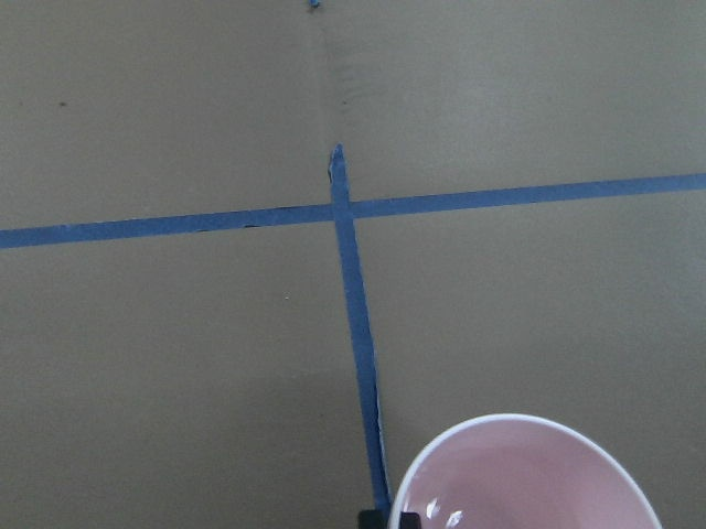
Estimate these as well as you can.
The estimated depth of the surface at x=55, y=401 from the camera is 22.2 centimetres.
The surface at x=286, y=328 is at a depth of 24.1 centimetres.
When the surface at x=111, y=23 and the surface at x=626, y=388 are compared by camera distance, the farther is the surface at x=111, y=23.
As the crow flies, the surface at x=111, y=23 to the surface at x=436, y=257 is 24.1 centimetres.
distance from the surface at x=311, y=401 to the surface at x=626, y=388 is roughly 14.8 centimetres
As far as I can tell, the surface at x=436, y=257 is 26.2 centimetres from the camera.
